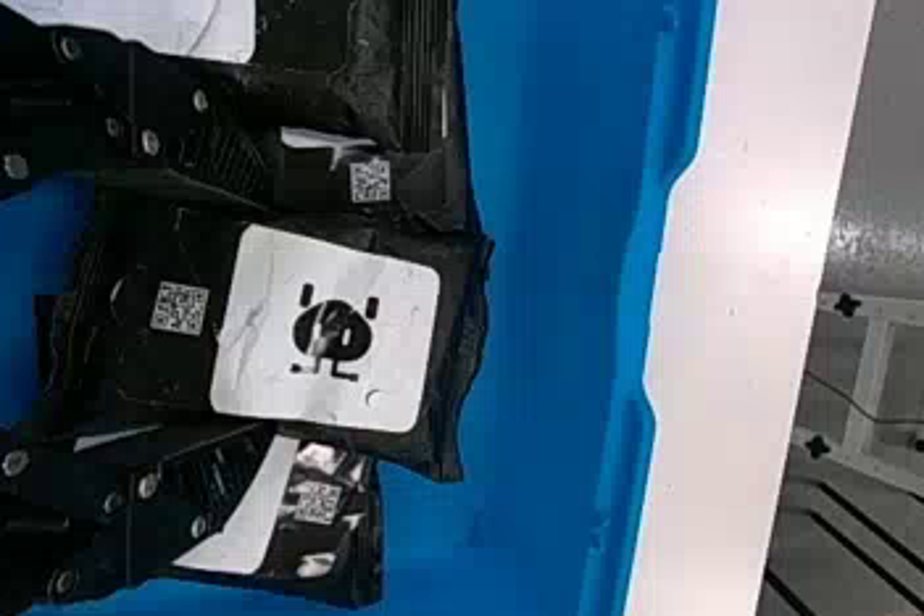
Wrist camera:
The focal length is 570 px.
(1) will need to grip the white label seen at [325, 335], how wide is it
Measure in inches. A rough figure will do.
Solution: 2 inches
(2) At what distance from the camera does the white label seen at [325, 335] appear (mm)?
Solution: 169 millimetres
